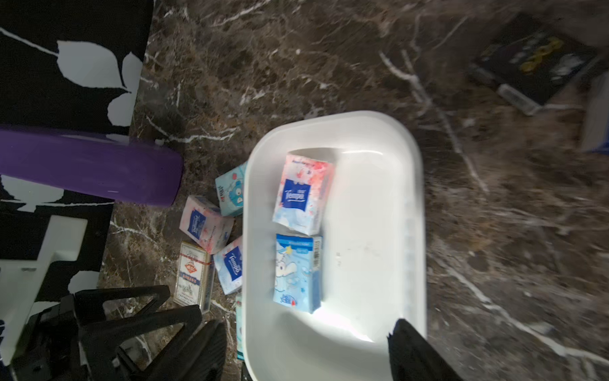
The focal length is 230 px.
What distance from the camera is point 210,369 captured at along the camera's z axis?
7.8cm

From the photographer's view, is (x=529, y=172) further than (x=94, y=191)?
No

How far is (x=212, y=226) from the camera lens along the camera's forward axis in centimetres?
29.9

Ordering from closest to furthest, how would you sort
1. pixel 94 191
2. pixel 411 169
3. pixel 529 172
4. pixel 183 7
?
pixel 411 169 → pixel 529 172 → pixel 94 191 → pixel 183 7

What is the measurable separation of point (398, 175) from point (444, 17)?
15.0 cm

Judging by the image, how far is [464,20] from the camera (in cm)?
21.8

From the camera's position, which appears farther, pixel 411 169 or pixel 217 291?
pixel 217 291

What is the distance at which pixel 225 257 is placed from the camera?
0.939ft

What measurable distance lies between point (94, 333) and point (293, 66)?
30.5 centimetres

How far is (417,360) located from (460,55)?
0.25 m

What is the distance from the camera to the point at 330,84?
273 millimetres

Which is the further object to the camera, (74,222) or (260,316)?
(260,316)

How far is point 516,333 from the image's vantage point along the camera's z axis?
0.18 meters

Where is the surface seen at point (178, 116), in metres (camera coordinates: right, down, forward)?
(-0.216, -0.117, 0.392)

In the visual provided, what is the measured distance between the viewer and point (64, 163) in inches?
10.50

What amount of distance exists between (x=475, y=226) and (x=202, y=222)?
311 mm

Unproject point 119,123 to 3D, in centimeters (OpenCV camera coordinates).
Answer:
(-38.2, -12.8, 47.0)

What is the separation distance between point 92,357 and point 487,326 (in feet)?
0.96

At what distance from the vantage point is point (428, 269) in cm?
21.4

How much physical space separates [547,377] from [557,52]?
0.23m

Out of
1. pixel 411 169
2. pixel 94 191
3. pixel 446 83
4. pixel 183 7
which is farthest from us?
pixel 183 7

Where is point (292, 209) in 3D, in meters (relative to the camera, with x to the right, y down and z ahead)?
(-0.013, 0.020, 0.245)

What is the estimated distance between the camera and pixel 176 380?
2.37 inches
